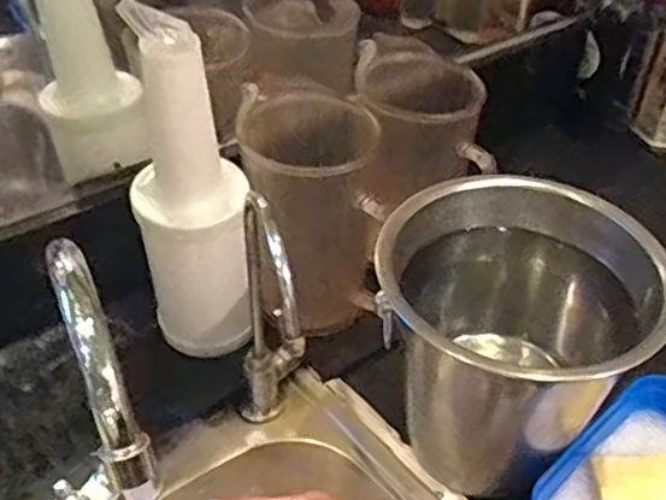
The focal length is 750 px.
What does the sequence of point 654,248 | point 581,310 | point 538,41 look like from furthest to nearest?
point 538,41 > point 581,310 > point 654,248

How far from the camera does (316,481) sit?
67.7cm

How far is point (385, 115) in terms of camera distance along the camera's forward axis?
0.690 metres

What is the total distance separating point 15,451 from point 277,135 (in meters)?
0.365

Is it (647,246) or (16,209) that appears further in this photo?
(16,209)

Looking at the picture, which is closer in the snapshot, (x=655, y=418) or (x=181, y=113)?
(x=181, y=113)

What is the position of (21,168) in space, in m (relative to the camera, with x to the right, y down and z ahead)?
(-0.453, -0.117, 1.162)

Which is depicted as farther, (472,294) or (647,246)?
(472,294)

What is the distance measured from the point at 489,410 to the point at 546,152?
0.668 m

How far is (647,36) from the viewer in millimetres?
1003

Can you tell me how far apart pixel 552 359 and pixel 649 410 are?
0.342ft

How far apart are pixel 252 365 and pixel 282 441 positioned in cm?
7.9

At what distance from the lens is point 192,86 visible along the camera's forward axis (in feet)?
1.852

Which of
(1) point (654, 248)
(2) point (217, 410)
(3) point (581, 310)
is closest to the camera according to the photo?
(1) point (654, 248)

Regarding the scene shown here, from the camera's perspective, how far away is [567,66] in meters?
1.073

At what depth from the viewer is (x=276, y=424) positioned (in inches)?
27.55

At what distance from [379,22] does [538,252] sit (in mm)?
907

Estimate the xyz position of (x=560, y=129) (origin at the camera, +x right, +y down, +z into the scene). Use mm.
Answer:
(351, -185, 1142)

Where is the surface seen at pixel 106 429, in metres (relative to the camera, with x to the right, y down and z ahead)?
(-0.108, 0.087, 0.368)

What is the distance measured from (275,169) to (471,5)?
819 millimetres

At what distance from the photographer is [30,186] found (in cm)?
117.5

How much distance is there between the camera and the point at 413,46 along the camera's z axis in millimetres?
798

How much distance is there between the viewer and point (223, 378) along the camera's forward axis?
71.0 centimetres
